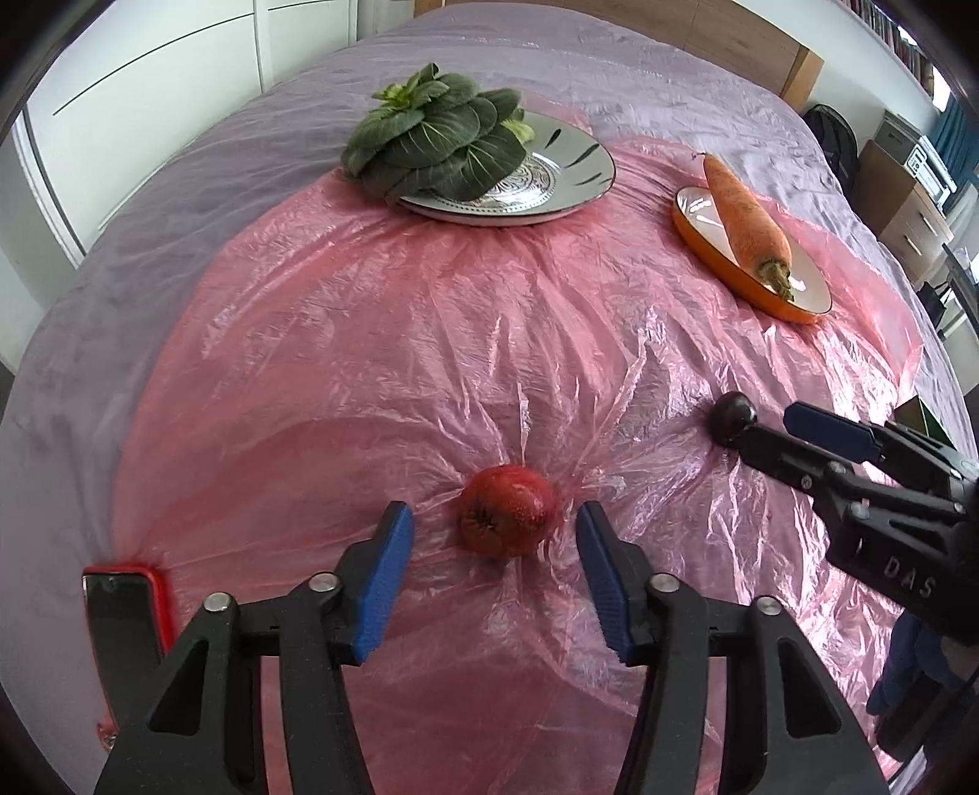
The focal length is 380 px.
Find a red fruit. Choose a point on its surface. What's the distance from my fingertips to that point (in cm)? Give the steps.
Where the fingertips would meet: pixel (490, 510), depth ≈ 13.1 cm
Red fruit: pixel (508, 506), depth ≈ 11.6 cm
Ahead = object depth - fingertip depth = 11.6 - 13.1 = -1.5 cm
Right of the fingertips ≈ 0.6 cm
Down from the fingertips ≈ -0.5 cm
Total distance = √(ahead² + right² + down²) = √((-1.5)² + 0.6² + (-0.5)²) = 1.7 cm
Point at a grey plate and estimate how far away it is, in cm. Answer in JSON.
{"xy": [569, 169], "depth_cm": 26.0}
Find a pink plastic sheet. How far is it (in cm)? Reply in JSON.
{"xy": [358, 354], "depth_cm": 14.1}
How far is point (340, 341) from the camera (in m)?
0.142
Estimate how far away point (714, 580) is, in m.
0.130
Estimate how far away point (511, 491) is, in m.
0.117
